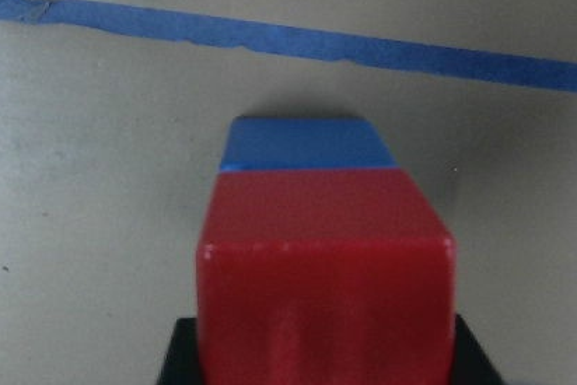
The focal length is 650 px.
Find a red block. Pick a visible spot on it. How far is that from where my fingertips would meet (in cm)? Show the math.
Where the fingertips would meet: pixel (316, 350), depth: about 16.0 cm
Red block: pixel (327, 263), depth: about 12.6 cm
Forward = object depth - fingertip depth = 12.6 - 16.0 = -3.4 cm
Right of the fingertips: about -0.1 cm
Down from the fingertips: about -2.9 cm
Total distance = sqrt(forward^2 + right^2 + down^2) = sqrt((-3.4)^2 + (-0.1)^2 + (-2.9)^2) = 4.5 cm
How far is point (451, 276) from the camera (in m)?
0.128
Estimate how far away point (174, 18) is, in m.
0.215
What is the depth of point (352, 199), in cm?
14.8
